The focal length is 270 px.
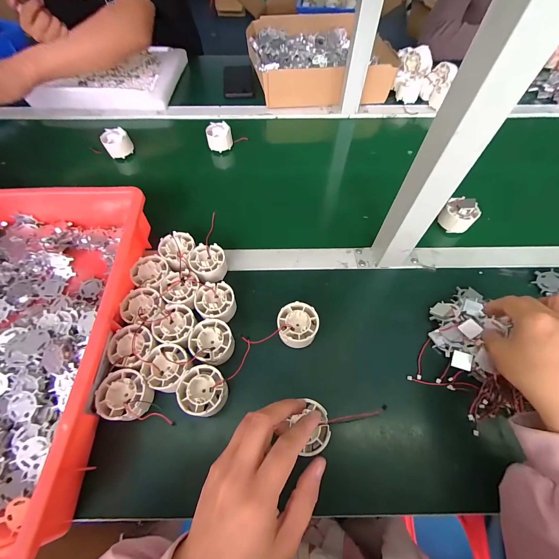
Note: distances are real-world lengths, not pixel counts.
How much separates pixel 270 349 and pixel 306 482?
17.3 centimetres

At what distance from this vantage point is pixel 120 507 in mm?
292

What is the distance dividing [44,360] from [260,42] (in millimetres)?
939

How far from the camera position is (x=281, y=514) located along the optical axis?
190mm

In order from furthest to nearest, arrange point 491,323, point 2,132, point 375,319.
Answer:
1. point 2,132
2. point 375,319
3. point 491,323

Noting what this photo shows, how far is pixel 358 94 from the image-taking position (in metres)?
0.632

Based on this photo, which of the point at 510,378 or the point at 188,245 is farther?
the point at 188,245

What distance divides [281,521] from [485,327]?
1.016 feet

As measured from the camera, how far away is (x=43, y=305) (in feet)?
1.264

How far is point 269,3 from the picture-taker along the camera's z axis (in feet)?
5.119

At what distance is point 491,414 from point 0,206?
29.72 inches

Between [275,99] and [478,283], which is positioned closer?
[478,283]

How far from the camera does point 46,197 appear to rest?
45.2 centimetres

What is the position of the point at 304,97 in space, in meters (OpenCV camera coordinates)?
(0.062, -0.451, 0.674)

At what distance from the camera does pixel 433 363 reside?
35.5cm

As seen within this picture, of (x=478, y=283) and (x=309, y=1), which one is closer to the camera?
(x=478, y=283)

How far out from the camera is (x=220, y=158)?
604 millimetres

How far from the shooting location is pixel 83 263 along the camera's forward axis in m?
0.435

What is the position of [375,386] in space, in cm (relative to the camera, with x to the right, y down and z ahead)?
(13.3, 14.8, 37.5)

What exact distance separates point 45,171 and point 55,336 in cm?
78.4

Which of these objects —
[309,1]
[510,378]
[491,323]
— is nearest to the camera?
[510,378]

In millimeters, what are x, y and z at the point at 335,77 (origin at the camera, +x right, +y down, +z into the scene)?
(134, -488, 656)

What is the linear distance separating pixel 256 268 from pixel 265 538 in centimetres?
32.2
